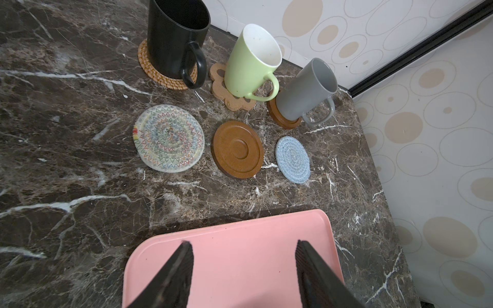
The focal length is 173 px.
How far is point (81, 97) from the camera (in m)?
0.233
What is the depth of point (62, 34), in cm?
24.5
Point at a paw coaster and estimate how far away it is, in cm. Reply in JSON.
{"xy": [234, 103], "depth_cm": 36.1}
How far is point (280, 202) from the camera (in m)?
0.352
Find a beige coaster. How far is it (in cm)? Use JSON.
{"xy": [168, 137], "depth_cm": 27.0}
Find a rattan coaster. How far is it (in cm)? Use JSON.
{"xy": [145, 59], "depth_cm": 29.3}
